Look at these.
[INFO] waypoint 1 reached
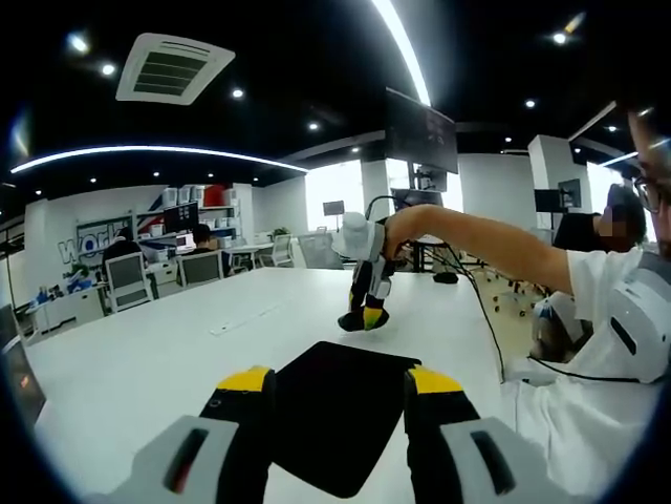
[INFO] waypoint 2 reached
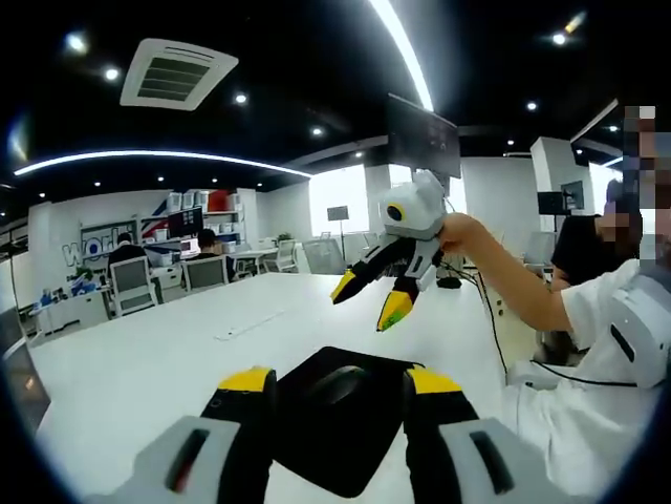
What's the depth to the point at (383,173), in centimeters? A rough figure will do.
496
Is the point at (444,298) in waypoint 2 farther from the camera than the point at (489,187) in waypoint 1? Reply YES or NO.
NO
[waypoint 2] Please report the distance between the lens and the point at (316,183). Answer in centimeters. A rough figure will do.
575
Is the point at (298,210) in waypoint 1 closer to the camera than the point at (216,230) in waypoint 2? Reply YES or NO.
NO
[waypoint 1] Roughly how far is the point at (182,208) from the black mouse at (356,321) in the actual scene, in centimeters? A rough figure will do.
289
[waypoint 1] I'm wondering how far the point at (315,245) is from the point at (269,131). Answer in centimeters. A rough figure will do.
281
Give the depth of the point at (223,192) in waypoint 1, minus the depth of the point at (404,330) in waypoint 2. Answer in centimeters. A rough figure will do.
437
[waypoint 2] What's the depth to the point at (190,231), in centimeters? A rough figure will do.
237
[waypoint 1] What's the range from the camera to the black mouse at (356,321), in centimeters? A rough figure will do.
42
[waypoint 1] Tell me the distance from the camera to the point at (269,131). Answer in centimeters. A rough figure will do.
338
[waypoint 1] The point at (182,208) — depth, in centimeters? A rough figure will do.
226
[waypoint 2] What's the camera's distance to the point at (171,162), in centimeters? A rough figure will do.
312
